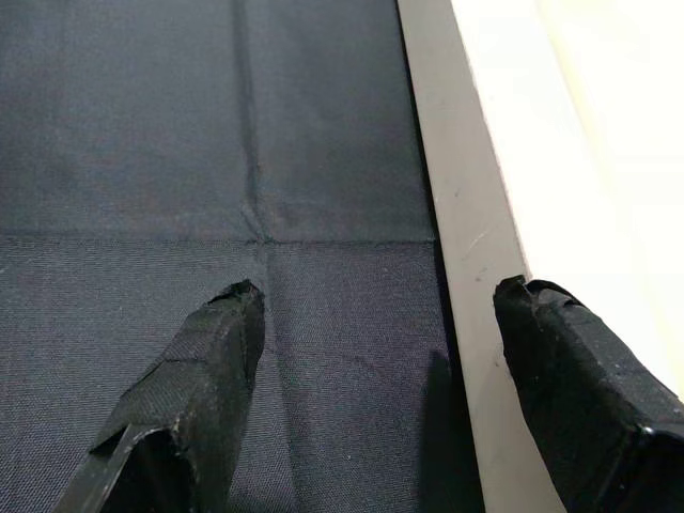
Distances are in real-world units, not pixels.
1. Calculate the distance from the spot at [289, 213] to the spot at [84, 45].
About 11.1 cm.
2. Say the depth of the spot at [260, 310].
Around 10.1 cm.
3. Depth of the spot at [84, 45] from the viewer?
17.5 cm from the camera.
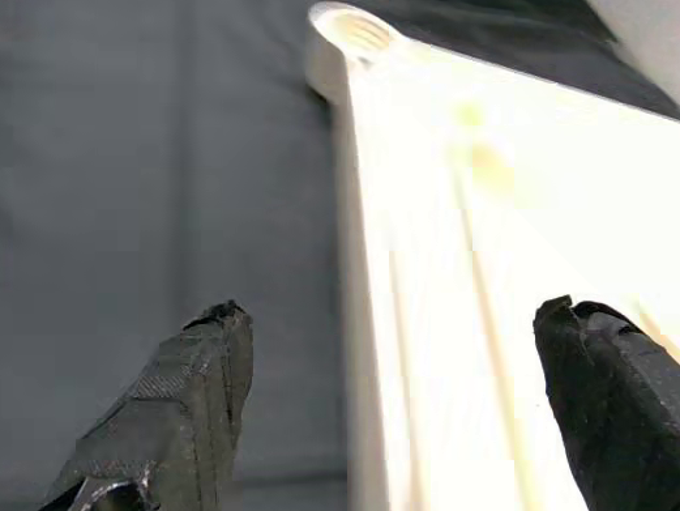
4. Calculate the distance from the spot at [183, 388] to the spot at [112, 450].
About 1.2 cm.
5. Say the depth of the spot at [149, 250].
Around 21.0 cm.
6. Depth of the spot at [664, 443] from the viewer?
6.4 cm from the camera.
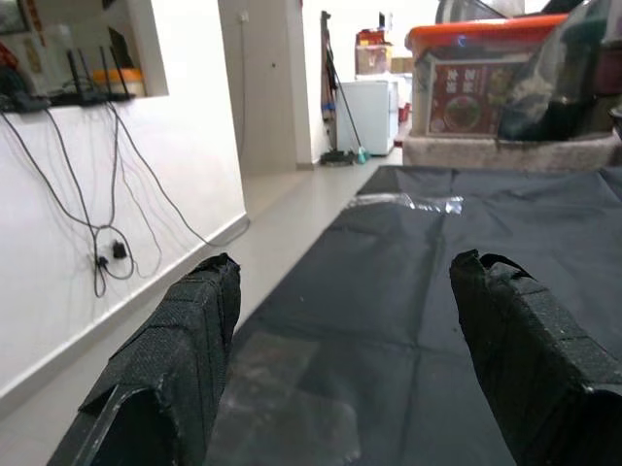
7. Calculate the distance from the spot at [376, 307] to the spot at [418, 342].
About 5.7 cm.
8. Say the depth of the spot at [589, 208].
Around 53.3 cm.
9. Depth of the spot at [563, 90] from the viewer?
98.2 cm from the camera.
